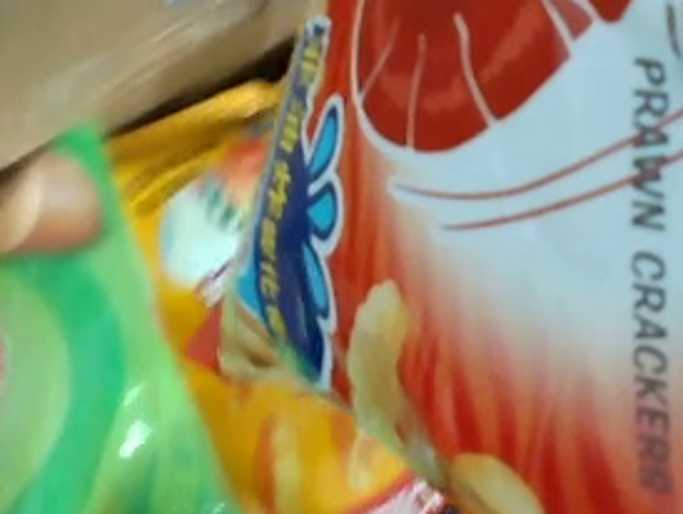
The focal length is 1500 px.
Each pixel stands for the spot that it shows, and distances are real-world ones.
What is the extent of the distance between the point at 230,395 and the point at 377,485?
0.165 feet

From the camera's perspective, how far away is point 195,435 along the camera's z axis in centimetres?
41.6

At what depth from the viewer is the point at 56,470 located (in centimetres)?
37.2

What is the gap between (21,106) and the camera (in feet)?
1.32

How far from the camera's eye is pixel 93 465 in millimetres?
383

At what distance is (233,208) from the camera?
45.7 centimetres

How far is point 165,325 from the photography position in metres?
0.43

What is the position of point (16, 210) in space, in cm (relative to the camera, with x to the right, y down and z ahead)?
(-8.9, -1.3, 42.1)

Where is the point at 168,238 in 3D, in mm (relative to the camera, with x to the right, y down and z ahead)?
(-51, -6, 452)

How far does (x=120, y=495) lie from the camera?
0.39m

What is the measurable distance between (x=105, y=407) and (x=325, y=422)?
0.248 feet

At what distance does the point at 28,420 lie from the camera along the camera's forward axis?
1.232 ft

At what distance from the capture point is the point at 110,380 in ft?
1.30

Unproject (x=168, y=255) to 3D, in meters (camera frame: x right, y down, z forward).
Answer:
(-0.051, -0.001, 0.448)
